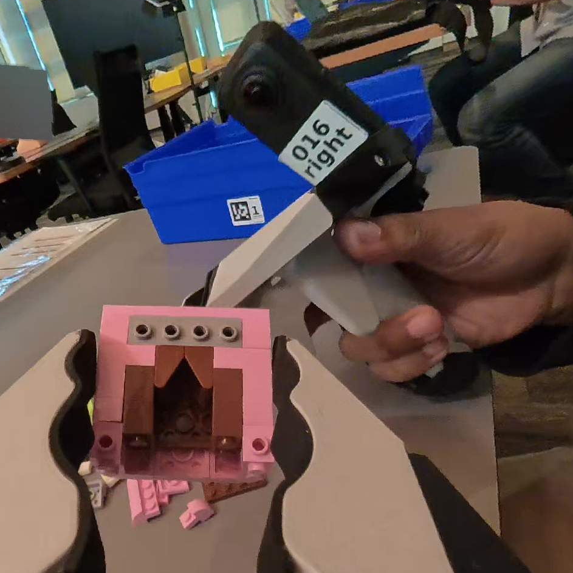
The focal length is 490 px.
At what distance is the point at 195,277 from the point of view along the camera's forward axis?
51.9 cm

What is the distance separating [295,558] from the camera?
0.219ft

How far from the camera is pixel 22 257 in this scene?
75.2cm

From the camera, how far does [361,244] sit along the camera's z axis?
21.7 cm

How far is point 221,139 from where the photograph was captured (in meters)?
0.762

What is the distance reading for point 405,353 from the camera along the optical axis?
25.1cm

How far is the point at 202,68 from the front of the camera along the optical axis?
15.757 ft

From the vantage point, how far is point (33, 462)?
0.076m

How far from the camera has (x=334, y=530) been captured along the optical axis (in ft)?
0.240
